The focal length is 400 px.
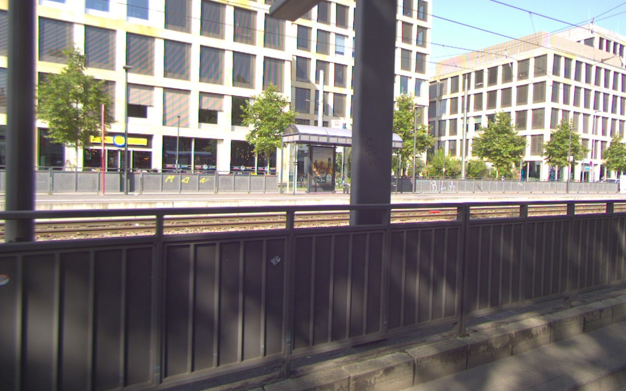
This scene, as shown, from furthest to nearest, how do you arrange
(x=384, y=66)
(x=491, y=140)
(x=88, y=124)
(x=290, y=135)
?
1. (x=491, y=140)
2. (x=88, y=124)
3. (x=290, y=135)
4. (x=384, y=66)

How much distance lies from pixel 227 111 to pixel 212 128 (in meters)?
1.90

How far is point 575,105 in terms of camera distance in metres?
59.5

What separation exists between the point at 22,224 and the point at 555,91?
65617 mm

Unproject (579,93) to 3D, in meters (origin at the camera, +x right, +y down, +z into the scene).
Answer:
(41.16, -15.11, 59.93)

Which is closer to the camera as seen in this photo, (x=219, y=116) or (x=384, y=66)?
(x=384, y=66)

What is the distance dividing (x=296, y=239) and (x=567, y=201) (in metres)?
19.8

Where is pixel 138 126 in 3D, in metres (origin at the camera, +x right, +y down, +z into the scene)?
(-13.59, -5.17, 32.05)

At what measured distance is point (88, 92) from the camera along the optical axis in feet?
78.1

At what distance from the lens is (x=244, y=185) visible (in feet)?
58.3

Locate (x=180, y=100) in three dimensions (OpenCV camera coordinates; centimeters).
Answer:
(-1087, -749, 3357)

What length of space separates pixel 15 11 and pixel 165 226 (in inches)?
339

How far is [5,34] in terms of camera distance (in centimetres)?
181

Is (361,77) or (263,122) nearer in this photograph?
(361,77)

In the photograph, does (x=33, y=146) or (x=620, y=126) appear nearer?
(x=33, y=146)

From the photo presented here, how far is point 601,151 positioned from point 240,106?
52.0 metres

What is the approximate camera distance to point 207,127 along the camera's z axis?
3447 cm

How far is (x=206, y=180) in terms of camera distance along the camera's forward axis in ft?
55.9

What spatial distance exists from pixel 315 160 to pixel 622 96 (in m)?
72.0

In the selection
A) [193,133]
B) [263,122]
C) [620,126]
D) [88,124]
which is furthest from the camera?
[620,126]

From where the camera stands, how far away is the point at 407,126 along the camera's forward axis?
3608 centimetres

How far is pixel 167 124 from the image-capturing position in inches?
1298

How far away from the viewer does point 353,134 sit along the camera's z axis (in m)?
2.64
